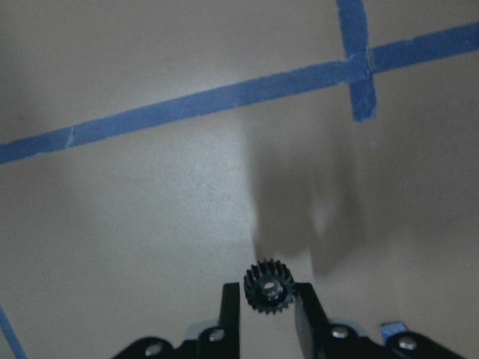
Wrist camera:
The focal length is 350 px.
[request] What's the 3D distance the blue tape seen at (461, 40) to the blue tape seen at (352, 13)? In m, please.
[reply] 0.042 meters
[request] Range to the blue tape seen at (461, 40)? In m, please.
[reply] 0.129 meters
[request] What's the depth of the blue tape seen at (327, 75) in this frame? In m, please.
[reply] 0.142 meters
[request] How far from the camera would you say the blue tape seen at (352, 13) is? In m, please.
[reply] 0.133 meters
